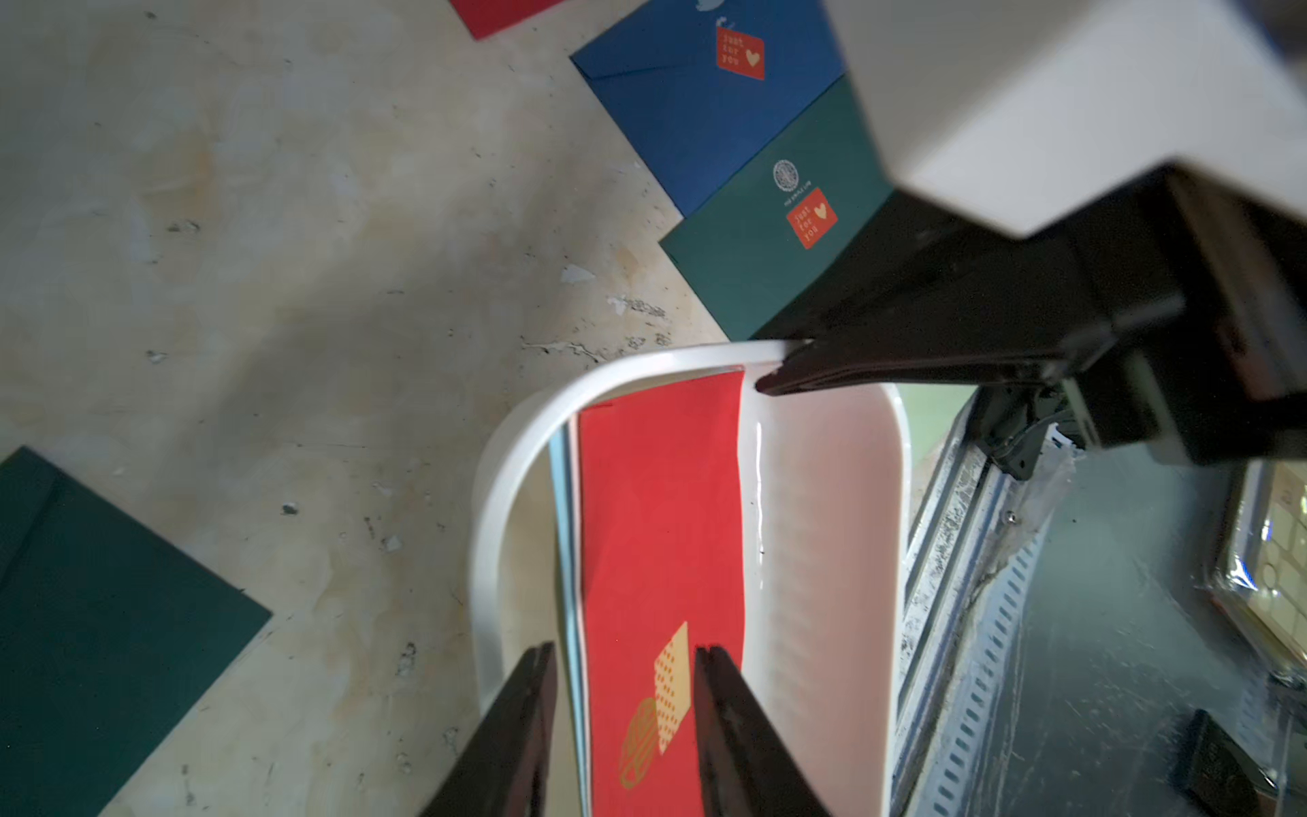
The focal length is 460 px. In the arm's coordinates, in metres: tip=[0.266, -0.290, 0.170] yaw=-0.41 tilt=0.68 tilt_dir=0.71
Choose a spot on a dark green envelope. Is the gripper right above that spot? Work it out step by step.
Dark green envelope: pixel (746, 265)
Going straight down, the gripper lands at: (537, 549)
Offset right in the image ≈ 0.132 m
Offset up in the image ≈ 0.165 m
Image right, in the arm's axes = (cos(yaw), sin(yaw)) = (cos(-0.41), sin(-0.41)) = (0.917, -0.399)
Image up, in the arm's axes = (-sin(yaw), cos(yaw)) = (0.399, 0.917)
Move = offset right × image right + offset up × image up = 0.132 × (0.917, -0.399) + 0.165 × (0.399, 0.917) = (0.187, 0.099) m
New position = tip + move = (0.266, -0.290) + (0.187, 0.099) = (0.453, -0.191) m
Distance to move = √(0.187² + 0.099²) = 0.212 m
Lined up (within 0.02 m)? 0.212 ≥ 0.02, so no
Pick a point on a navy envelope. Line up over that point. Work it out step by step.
Navy envelope: pixel (696, 117)
Going straight down, the gripper lands at: (537, 549)
Offset right in the image ≈ 0.095 m
Offset up in the image ≈ 0.253 m
Image right, in the arm's axes = (cos(yaw), sin(yaw)) = (cos(-0.41), sin(-0.41)) = (0.917, -0.399)
Image up, in the arm's axes = (-sin(yaw), cos(yaw)) = (0.399, 0.917)
Move = offset right × image right + offset up × image up = 0.095 × (0.917, -0.399) + 0.253 × (0.399, 0.917) = (0.188, 0.194) m
New position = tip + move = (0.266, -0.290) + (0.188, 0.194) = (0.454, -0.096) m
Distance to move = √(0.188² + 0.194²) = 0.270 m
Lined up already (within 0.02 m)? 0.270 ≥ 0.02, so no
